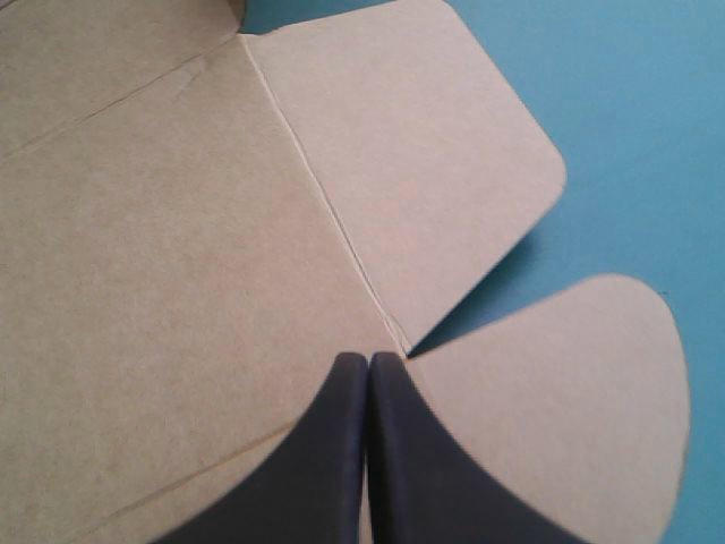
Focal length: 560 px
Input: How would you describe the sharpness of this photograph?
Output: The image is somewhat soft, with the lower right area appearing blurrier than the rest.
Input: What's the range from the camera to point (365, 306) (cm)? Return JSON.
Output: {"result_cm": 22.9}
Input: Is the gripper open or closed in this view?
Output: The gripper appears closed, as its two dark fingers are together.
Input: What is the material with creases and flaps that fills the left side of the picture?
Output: Brown cardboard
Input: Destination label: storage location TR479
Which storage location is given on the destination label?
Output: The storage location given is TR479.
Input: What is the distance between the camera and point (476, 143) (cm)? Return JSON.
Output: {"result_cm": 26.3}
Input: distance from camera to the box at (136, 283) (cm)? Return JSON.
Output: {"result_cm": 24.7}
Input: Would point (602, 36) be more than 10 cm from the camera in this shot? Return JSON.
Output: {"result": true}
